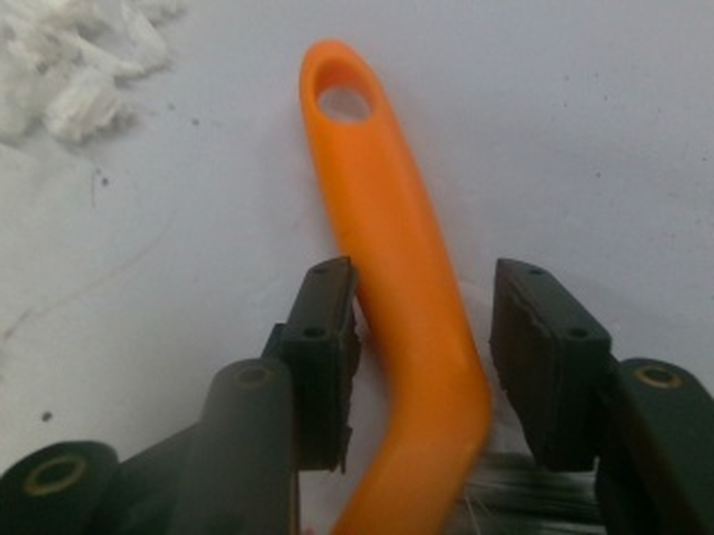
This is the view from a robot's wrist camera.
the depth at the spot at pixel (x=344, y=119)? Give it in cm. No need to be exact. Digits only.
14

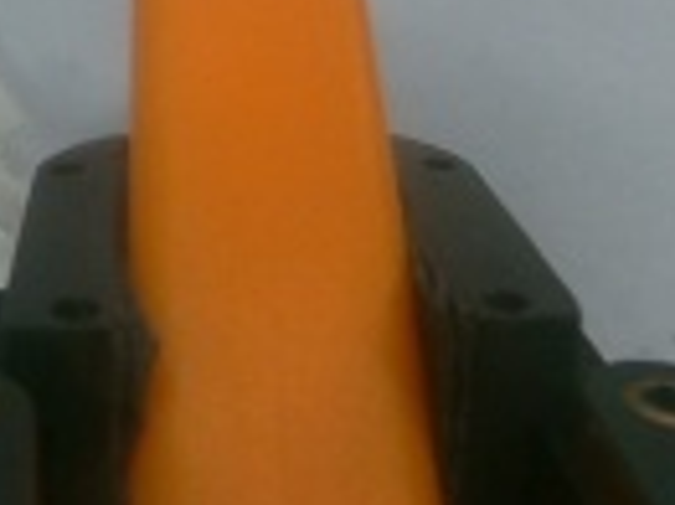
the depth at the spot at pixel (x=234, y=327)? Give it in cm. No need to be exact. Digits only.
9

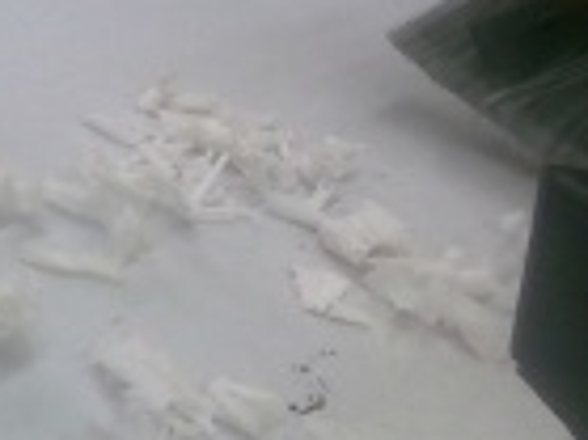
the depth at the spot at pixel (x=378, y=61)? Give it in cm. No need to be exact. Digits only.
47

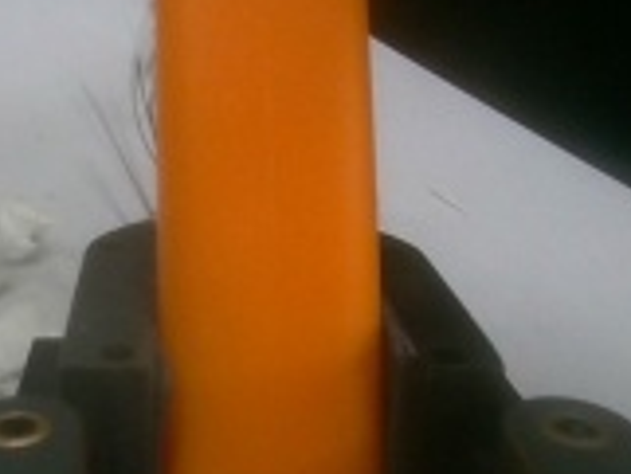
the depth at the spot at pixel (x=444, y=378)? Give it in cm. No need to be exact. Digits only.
8

